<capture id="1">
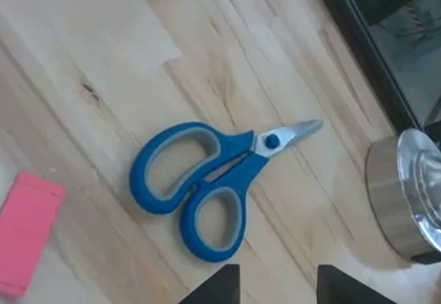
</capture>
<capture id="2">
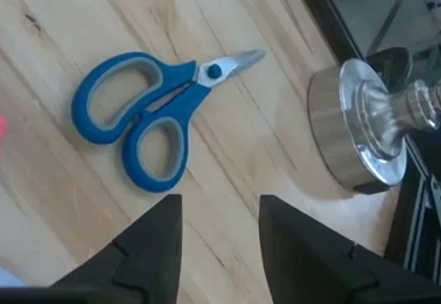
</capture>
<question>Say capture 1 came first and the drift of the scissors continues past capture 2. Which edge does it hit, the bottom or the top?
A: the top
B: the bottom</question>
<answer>A</answer>
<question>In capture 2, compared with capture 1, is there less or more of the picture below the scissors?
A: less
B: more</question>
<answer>B</answer>
